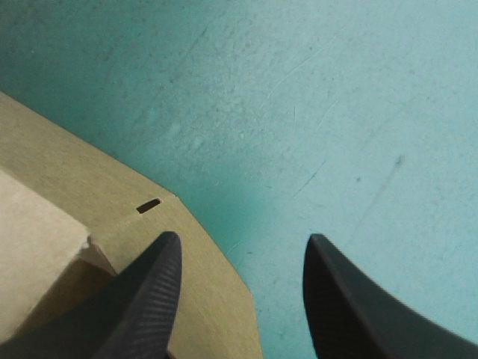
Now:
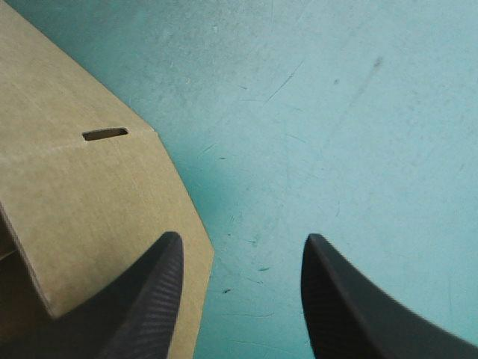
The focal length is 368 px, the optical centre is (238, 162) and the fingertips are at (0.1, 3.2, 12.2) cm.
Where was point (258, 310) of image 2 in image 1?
out of view
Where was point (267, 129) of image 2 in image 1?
[292, 224]
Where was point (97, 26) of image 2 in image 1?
[136, 138]
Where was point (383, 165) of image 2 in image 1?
[409, 259]
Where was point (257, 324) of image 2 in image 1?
out of view
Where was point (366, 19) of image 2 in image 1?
[385, 120]
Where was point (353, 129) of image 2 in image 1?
[377, 224]
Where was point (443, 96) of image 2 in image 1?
[467, 191]
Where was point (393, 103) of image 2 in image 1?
[417, 199]
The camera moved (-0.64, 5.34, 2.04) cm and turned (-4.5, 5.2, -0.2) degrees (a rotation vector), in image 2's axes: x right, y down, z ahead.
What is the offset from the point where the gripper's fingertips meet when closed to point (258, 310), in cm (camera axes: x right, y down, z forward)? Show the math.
In image 1: out of view, so can't triangulate
Depth by eye ~ 28.8 cm
Right of the camera = (x - centre x) * depth / focal length = (258 - 238) * 28.8 / 368 = 1.6 cm
Down from the camera = (y - centre y) * depth / focal length = (310 - 162) * 28.8 / 368 = 11.6 cm
From the fingertips = (right, down, depth) - fingertips = (1.6, 11.6, 28.8) - (0.1, 3.2, 12.2) = (1.5, 8.4, 16.6) cm
Would the fingertips close on that exact spot? no
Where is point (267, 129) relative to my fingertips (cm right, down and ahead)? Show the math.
In image 1: (292, 224)
Lens distortion: small
Without the rotation = (292, 224) rotated by (4.5, -5.2, 0.2) degrees = (258, 194)
Shift in y = 194 - 129 = 65 px
Pixels from centre = 194 - 162 = 32 px
Depth = (focal length * move down - pixels from centre * move ahead) / shift = (368 * 5.34 - 32 * 2.04) / 65 = (1965.12 - 65.28) / 65 = 1899.84 / 65 = 29.2 cm
Right of the camera = (x - centre x) * depth / focal length = (267 - 238) * 29.2 / 368 = 2.3 cm
Down from the camera = (y - centre y) * depth / focal length = (129 - 162) * 29.2 / 368 = -2.6 cm
From the fingertips = (right, down, depth) - fingertips = (2.3, -2.6, 29.2) - (0.1, 3.2, 12.2) = (2.2, -5.8, 17.0) cm
Would the fingertips close on that exact spot? no
